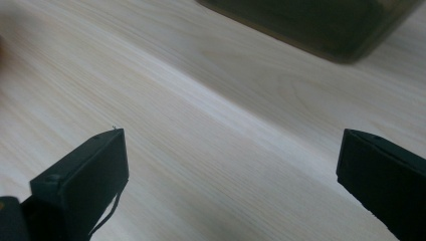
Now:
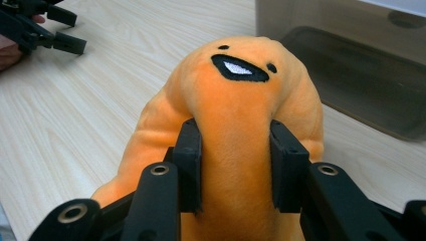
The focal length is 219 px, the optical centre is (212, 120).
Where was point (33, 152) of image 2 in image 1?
out of view
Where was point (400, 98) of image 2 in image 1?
[337, 25]
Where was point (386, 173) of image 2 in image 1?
[320, 94]
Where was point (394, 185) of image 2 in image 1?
[327, 105]
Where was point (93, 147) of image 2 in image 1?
out of view
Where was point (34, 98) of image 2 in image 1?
out of view
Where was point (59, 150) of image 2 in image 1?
out of view
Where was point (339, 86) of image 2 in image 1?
[278, 15]
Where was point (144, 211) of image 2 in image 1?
on the gripper
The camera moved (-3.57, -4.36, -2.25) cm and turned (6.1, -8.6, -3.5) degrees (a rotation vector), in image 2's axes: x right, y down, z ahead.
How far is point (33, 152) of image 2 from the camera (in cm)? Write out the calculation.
Same point in image 1: out of view, so can't triangulate
Depth ~ 24.4 cm
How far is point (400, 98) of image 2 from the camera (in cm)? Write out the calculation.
Same point in image 1: (337, 25)
Lens distortion: small
With the camera's turn undone = (337, 25) rotated by (-6.1, 8.6, 3.5) degrees = (384, 52)
Disparity in y = 52 - 98 = -46 px
Pixels from centre = 52 - 120 = -68 px
Depth = (focal length * move down - pixels from centre * move ahead) / disparity = (219 * (-4.36) - (-68) * (-2.25)) / (-46) = (-954.84 - 153) / (-46) = -1107.84 / (-46) = 24.1 cm
